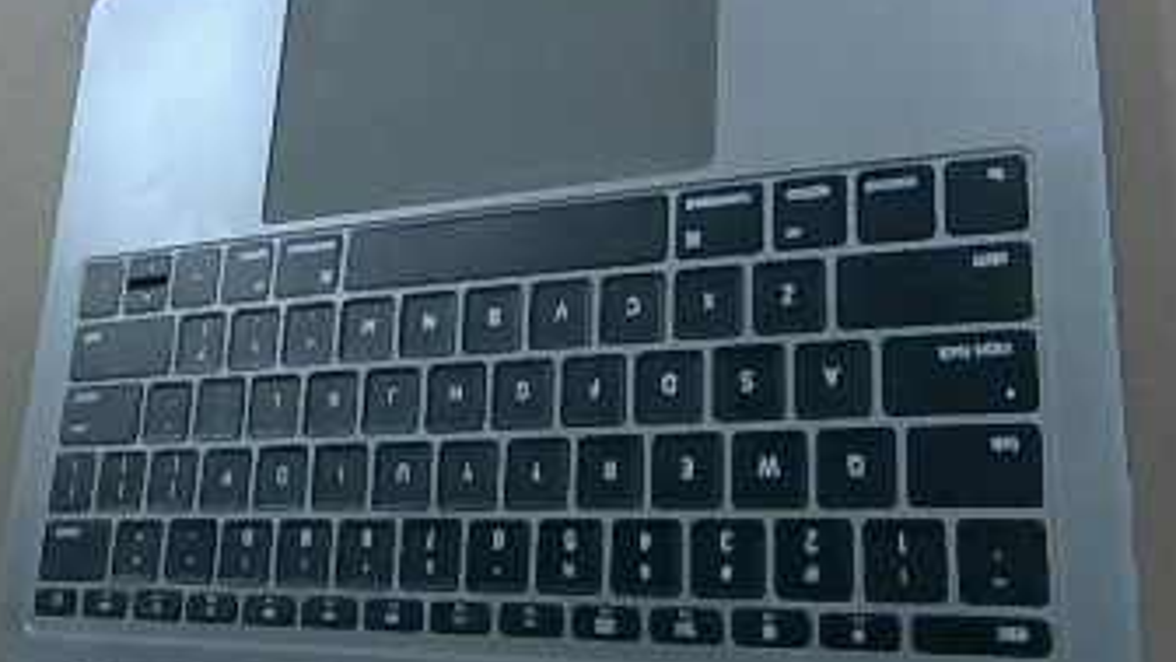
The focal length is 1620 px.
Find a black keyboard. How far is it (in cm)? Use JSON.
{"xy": [694, 415], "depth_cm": 35.9}
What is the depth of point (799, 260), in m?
0.358
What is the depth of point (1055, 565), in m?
0.309
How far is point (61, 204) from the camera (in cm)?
50.2
